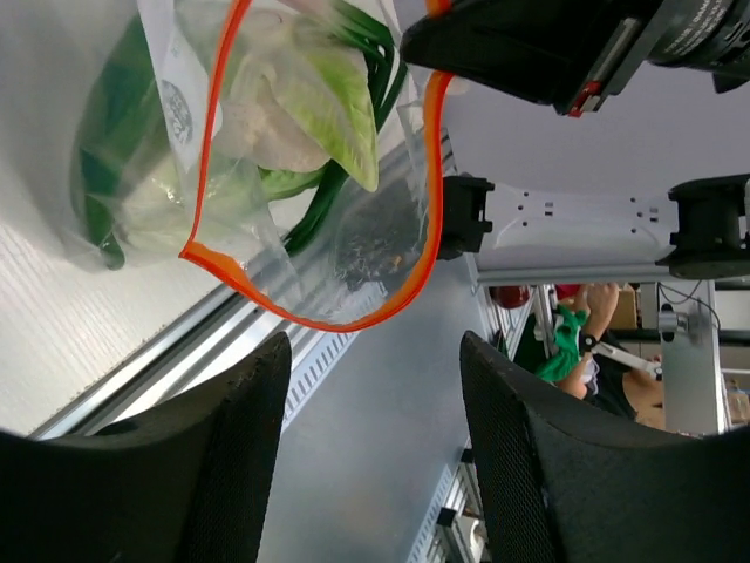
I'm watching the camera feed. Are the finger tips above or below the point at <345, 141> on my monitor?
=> below
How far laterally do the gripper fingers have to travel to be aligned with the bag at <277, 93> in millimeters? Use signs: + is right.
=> -51
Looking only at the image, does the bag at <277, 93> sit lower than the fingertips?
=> no
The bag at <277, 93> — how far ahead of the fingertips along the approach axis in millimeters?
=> 150
